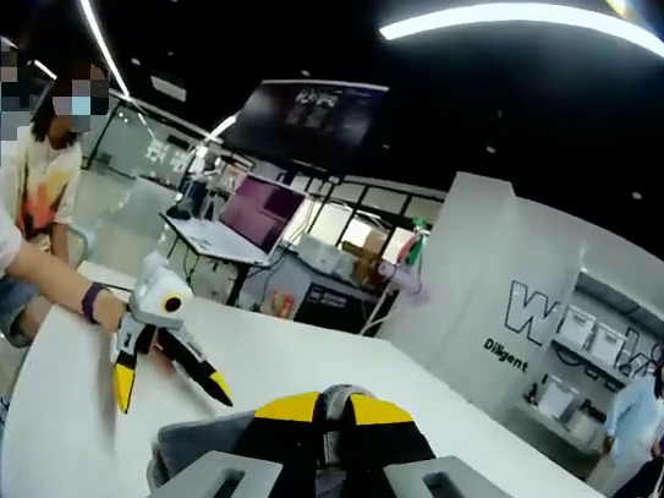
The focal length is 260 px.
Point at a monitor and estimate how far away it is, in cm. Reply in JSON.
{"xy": [262, 206], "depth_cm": 82.7}
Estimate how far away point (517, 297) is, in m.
2.086
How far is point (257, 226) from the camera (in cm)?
80.6
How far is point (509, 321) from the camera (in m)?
2.095
